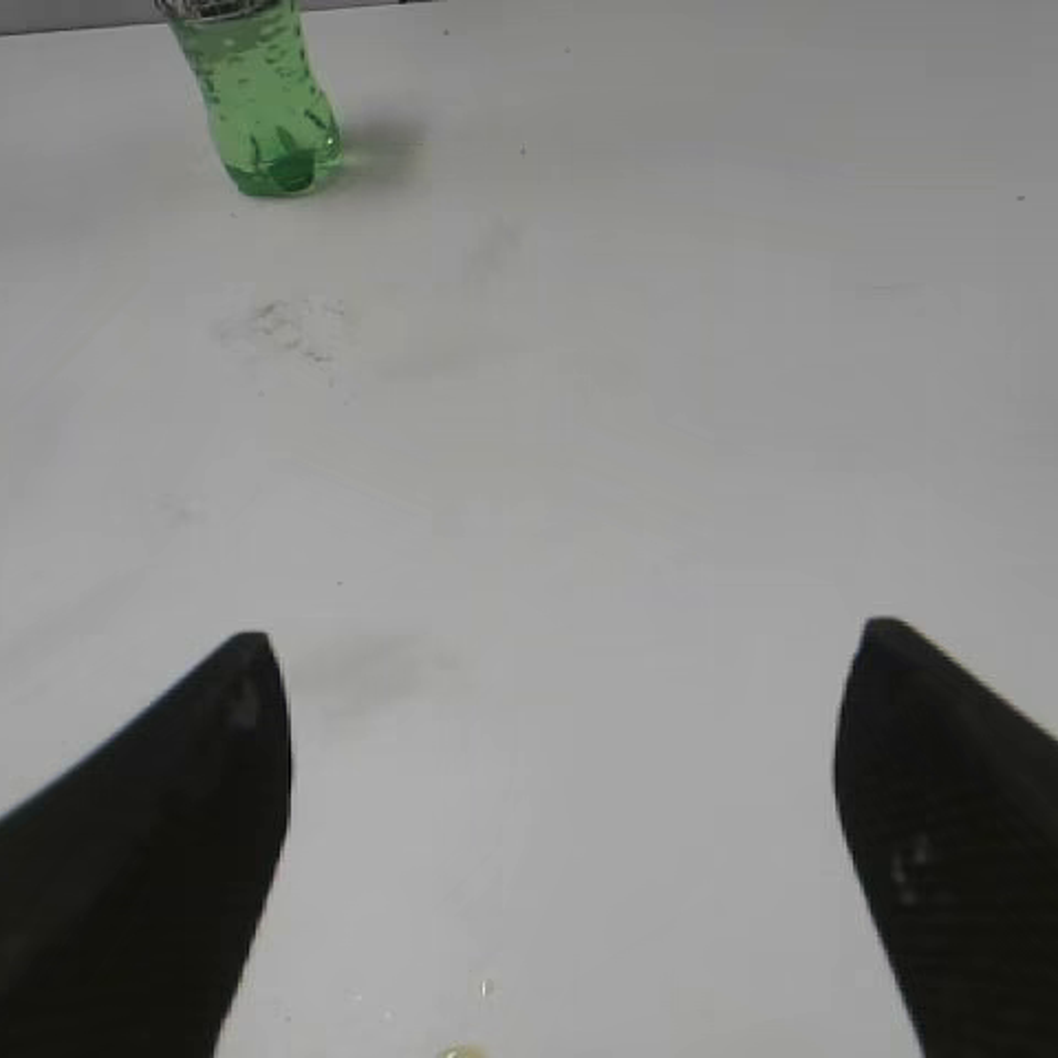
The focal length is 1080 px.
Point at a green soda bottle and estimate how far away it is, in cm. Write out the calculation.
Location: (267, 104)
Edges: (208, 105), (306, 65)
Span in the image = sqrt((306 - 208)^2 + (105 - 65)^2) = 106 px
Actual span: about 4.9 cm
Distance from the camera = focal length * actual span / span in the image = 1080 * 4.9 / 106 = 49.9 cm
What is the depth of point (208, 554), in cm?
41.6
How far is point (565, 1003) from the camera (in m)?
0.316
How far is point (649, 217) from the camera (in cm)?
51.2
